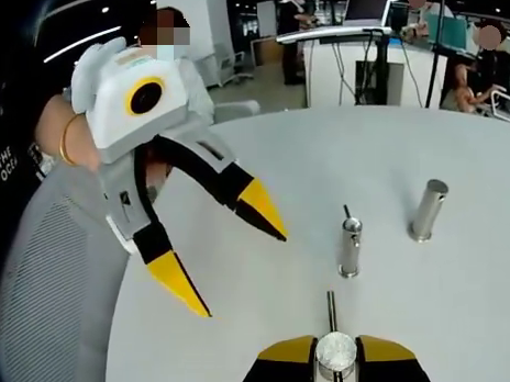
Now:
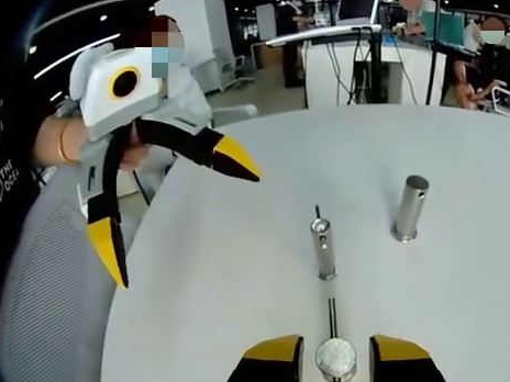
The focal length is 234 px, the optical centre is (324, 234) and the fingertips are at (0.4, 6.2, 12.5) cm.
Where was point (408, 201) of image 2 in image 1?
[427, 203]
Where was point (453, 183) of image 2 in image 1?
[463, 186]
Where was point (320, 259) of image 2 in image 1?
[344, 257]
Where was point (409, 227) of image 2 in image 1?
[425, 228]
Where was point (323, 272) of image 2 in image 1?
[346, 270]
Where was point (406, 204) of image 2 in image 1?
[425, 206]
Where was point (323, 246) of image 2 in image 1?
[356, 245]
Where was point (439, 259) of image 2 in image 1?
[452, 259]
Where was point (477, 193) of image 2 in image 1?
[485, 197]
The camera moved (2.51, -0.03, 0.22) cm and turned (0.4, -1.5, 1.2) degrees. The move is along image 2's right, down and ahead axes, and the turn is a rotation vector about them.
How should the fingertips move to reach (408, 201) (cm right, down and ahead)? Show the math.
Match in image 1: (427, 203)
Lens distortion: too large to triangulate
Estimated depth: about 18.5 cm
Right of the camera: about 7.0 cm
Down from the camera: about -2.8 cm
From the fingertips = (right, down, depth) - fingertips = (7.0, -2.8, 18.5) - (0.4, 6.2, 12.5) = (6.6, -9.0, 6.0) cm
Between the fingers? no
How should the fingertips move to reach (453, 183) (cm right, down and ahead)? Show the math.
Match in image 1: (463, 186)
Lens distortion: too large to triangulate
Estimated depth: about 26.9 cm
Right of the camera: about 16.9 cm
Down from the camera: about -6.7 cm
From the fingertips = (right, down, depth) - fingertips = (16.9, -6.7, 26.9) - (0.4, 6.2, 12.5) = (16.5, -12.9, 14.4) cm
Between the fingers? no
